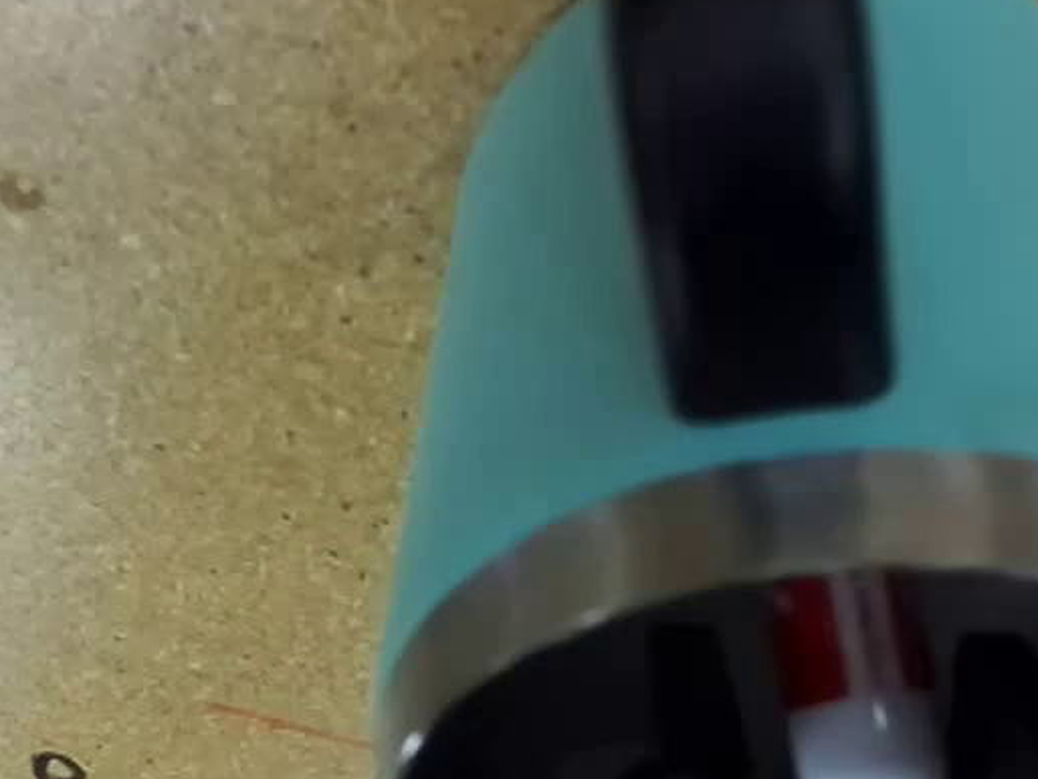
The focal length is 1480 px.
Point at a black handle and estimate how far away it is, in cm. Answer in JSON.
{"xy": [736, 9], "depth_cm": 10.4}
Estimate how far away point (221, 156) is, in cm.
21.5
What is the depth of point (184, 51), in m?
0.20
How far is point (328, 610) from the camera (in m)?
0.29
